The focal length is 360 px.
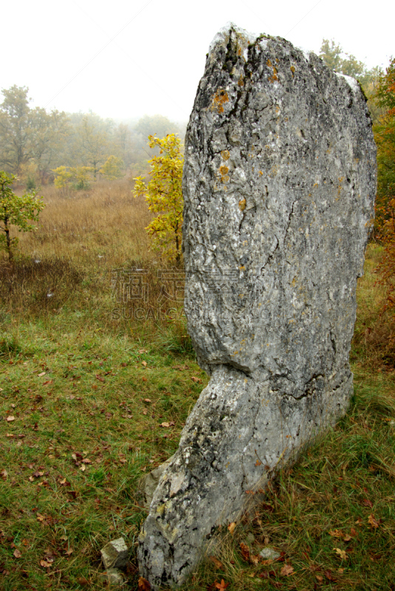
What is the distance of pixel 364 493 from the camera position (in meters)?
2.16

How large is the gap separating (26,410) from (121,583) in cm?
188

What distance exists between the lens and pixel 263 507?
2219mm

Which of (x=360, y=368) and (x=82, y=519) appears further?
(x=360, y=368)

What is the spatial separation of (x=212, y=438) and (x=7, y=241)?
21.2 ft

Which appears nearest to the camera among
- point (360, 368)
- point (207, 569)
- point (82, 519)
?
point (207, 569)

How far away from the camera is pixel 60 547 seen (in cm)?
215

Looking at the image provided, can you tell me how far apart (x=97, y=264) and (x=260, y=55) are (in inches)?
219

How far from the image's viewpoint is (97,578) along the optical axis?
1.98 meters

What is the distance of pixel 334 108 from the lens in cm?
249

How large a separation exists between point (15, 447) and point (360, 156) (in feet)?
11.7

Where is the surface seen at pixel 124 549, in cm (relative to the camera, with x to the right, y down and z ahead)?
(-42, 147, 207)

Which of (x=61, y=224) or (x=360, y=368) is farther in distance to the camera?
(x=61, y=224)

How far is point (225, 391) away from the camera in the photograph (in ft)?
6.92

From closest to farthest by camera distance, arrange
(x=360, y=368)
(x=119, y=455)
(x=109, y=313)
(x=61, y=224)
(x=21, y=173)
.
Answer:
(x=119, y=455), (x=360, y=368), (x=109, y=313), (x=61, y=224), (x=21, y=173)

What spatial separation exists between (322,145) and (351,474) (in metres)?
2.18

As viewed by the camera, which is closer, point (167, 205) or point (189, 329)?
point (189, 329)

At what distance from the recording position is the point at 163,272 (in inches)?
252

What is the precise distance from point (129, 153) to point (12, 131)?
1328 centimetres

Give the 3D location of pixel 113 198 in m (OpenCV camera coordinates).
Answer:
(-3.21, -3.70, 13.58)

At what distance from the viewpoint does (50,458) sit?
2814mm

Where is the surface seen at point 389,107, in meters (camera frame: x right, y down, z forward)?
(5.26, -5.15, 9.75)

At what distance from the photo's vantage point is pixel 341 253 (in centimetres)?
270
